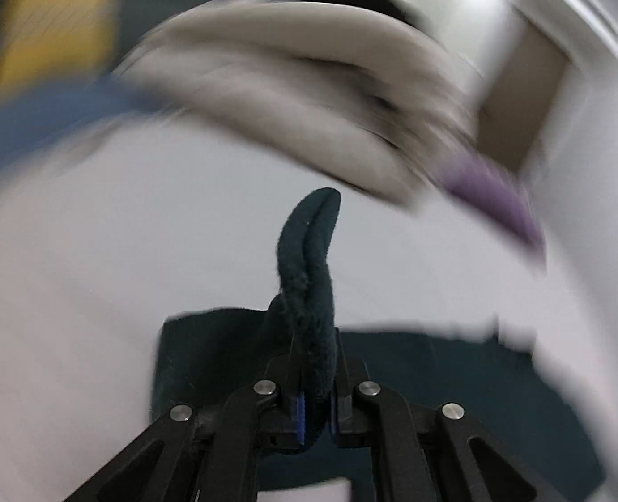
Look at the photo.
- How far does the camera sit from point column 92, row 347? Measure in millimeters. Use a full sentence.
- Seen from the camera, point column 92, row 347 lies at a depth of 159 mm.
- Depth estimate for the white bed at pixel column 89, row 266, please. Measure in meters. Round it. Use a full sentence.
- Relative to the camera, the white bed at pixel column 89, row 266 sits at a depth of 0.21 m.
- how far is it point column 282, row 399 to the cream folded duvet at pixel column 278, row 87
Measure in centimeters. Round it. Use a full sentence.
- Between point column 282, row 399 and the cream folded duvet at pixel column 278, row 87, the distance is 58 cm.
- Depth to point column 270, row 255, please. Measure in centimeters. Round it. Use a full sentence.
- The camera is separated from point column 270, row 255 by 31 cm.
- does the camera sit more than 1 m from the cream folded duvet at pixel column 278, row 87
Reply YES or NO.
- NO
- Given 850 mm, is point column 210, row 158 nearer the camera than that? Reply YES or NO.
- YES
